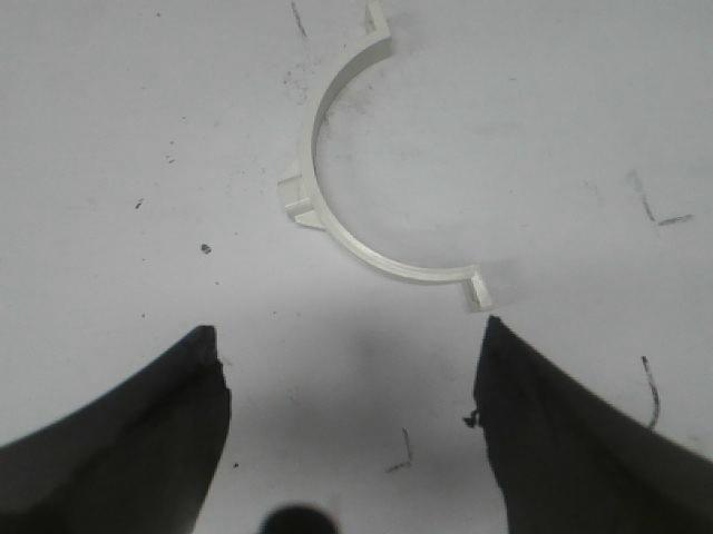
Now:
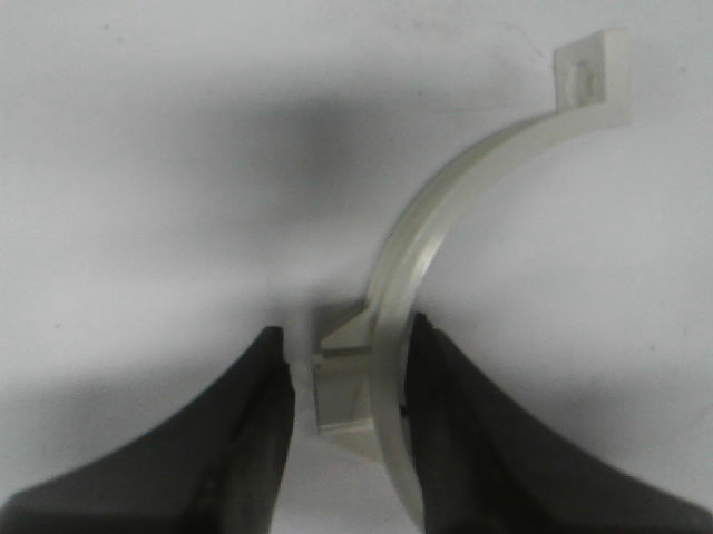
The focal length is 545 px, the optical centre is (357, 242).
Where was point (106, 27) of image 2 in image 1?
out of view
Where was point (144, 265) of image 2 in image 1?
[661, 57]
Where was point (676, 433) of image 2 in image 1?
out of view
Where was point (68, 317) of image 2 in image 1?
[632, 83]
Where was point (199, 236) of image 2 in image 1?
[683, 42]
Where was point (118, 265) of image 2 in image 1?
[650, 58]
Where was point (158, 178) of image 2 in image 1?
[661, 19]
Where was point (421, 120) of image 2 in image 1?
out of view
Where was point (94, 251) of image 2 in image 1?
[639, 53]
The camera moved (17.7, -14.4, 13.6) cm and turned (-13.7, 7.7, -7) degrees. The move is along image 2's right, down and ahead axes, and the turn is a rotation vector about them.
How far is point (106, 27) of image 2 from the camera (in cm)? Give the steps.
In image 1: out of view, so can't triangulate
Estimated depth ≈ 12.1 cm
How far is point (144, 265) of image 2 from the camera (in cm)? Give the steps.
In image 1: (661, 57)
Lens distortion: small
With the camera's turn undone = (661, 57) rotated by (13.7, -7.7, 7) degrees = (626, -47)
Disparity in x = 626 - 144 = 482 px
Pixels from centre = 626 - 357 = 269 px
Depth = (focal length × move right - pixels from centre × move ahead) / disparity = (545 × 17.7 - 269 × 13.6) / 482 = (9646.5 - 3658.4) / 482 = 5988.1 / 482 = 12.4 cm
